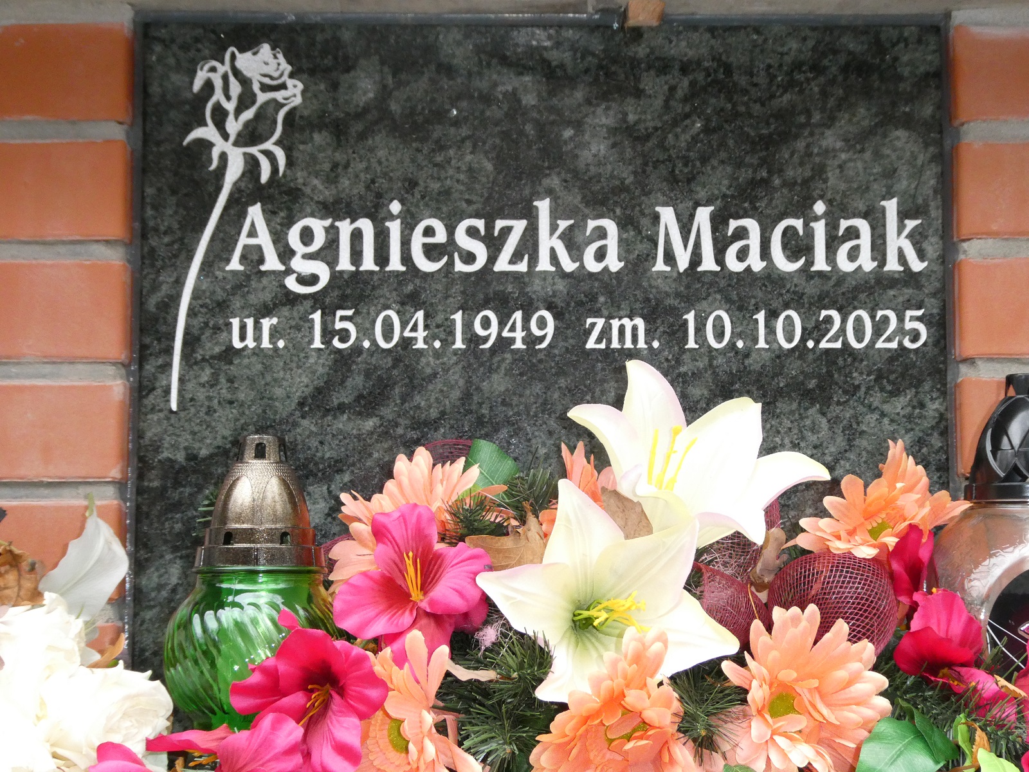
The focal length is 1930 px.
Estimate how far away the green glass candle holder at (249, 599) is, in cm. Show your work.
Opposite edges: (282, 438), (180, 709)
True size ≈ 17.4 cm
Size in the image = √((282 - 180)² + (709 - 438)²) = 290 px
Distance from the camera = focal length · true size / size in the image = 1930 · 17.4 / 290 = 115.8 cm
